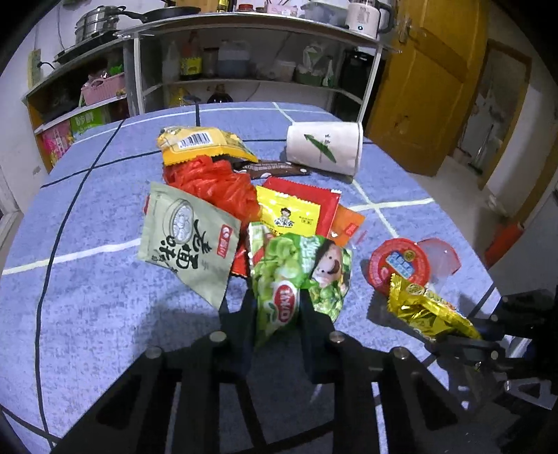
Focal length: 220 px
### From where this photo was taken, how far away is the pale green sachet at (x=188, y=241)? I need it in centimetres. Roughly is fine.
12 cm

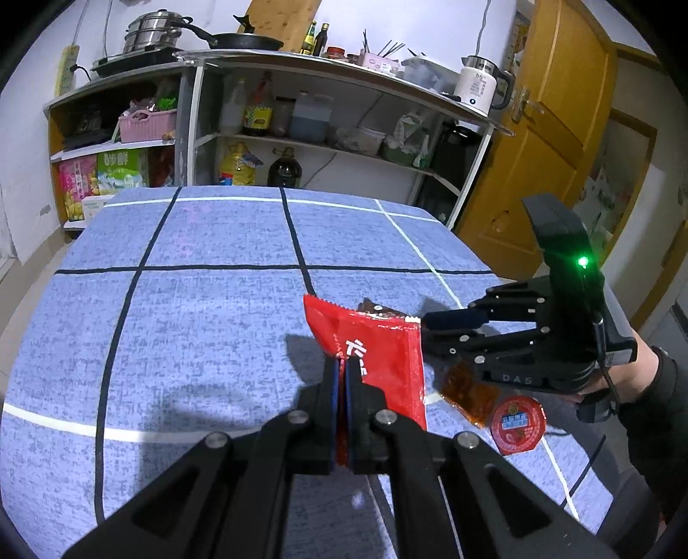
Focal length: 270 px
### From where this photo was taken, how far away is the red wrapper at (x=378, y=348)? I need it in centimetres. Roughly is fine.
14 cm

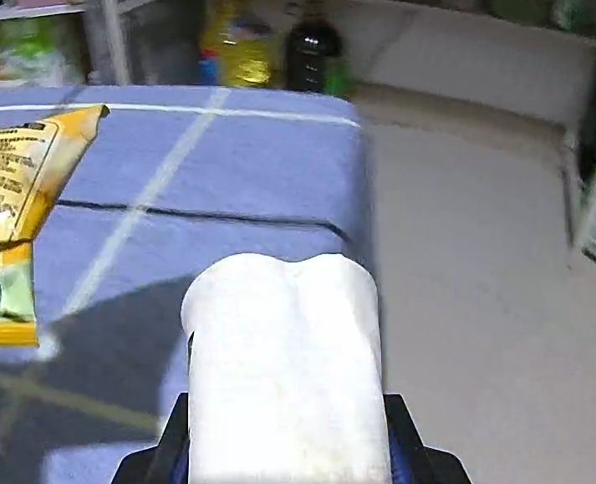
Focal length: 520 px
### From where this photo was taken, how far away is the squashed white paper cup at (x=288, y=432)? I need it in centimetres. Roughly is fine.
9 cm

